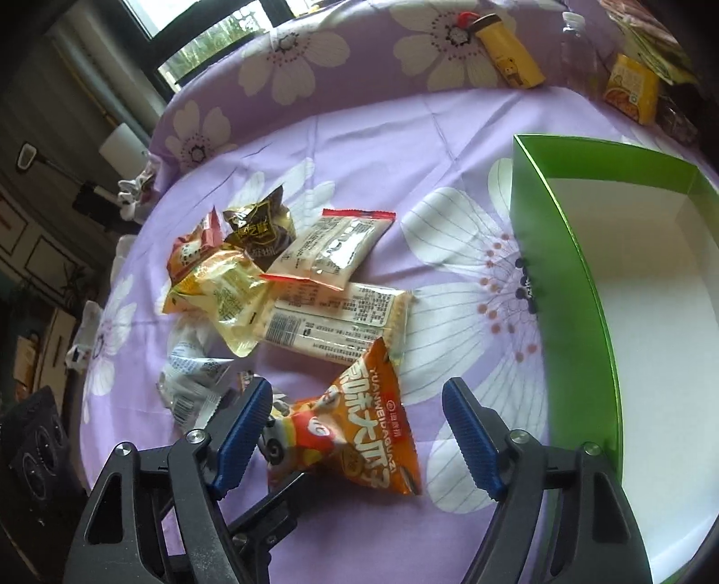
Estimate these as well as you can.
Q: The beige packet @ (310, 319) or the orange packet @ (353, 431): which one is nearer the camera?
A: the orange packet
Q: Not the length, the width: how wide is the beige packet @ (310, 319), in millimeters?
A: 45 mm
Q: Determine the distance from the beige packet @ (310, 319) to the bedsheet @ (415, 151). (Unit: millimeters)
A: 205 mm
